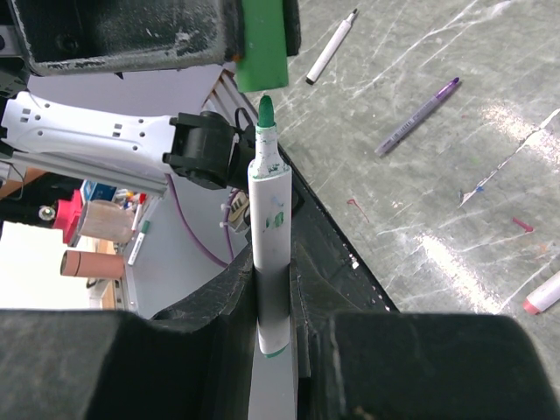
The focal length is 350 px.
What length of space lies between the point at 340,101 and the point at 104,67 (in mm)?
379

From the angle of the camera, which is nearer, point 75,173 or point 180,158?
point 180,158

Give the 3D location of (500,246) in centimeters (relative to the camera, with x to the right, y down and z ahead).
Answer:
(17.3, 3.1, 27.6)

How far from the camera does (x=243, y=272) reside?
105 mm

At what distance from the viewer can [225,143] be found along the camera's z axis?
1.391 feet

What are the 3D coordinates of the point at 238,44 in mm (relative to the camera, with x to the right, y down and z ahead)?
(-11, -36, 75)

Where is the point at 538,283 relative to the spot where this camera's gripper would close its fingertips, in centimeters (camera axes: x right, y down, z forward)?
(19.3, 3.8, 10.4)

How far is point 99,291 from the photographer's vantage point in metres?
2.41

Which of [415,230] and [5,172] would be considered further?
[5,172]

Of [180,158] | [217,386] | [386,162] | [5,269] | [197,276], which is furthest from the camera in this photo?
[5,269]

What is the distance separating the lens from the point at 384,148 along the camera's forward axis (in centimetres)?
36.9

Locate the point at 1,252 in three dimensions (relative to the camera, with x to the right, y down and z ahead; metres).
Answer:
(-2.005, 0.312, 2.385)

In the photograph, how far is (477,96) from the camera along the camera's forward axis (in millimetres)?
316

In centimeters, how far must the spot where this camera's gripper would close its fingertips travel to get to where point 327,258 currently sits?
26.1

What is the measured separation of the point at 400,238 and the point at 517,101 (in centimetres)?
15.6

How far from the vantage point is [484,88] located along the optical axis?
31.2cm

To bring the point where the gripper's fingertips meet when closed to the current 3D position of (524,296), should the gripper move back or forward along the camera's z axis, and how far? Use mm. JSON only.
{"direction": "forward", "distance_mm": 108}

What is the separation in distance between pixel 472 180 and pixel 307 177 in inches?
8.15

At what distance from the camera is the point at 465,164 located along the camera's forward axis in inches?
12.23

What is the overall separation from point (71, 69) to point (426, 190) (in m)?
0.31

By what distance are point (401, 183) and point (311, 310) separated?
303 millimetres

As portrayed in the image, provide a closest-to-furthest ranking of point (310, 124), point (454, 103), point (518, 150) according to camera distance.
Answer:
point (518, 150) → point (454, 103) → point (310, 124)

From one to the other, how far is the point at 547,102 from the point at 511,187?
73mm

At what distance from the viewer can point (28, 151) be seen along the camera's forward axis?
411 millimetres

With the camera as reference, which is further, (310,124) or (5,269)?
(5,269)

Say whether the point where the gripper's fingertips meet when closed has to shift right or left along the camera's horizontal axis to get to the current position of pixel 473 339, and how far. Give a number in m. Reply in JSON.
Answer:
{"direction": "right", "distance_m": 0.023}

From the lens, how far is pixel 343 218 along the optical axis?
400 mm
